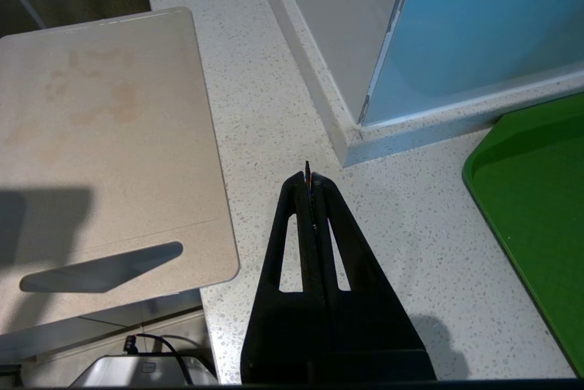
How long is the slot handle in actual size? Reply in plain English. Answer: close to 13.3 cm
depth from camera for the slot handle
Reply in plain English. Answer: It's about 31.5 cm away.
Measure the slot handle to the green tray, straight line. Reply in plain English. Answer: About 43.9 cm, straight-line.
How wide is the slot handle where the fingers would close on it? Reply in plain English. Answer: The slot handle: about 3.1 cm.
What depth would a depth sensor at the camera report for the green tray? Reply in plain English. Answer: Around 33.8 cm.
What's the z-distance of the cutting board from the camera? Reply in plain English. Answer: It's about 36.5 cm away.
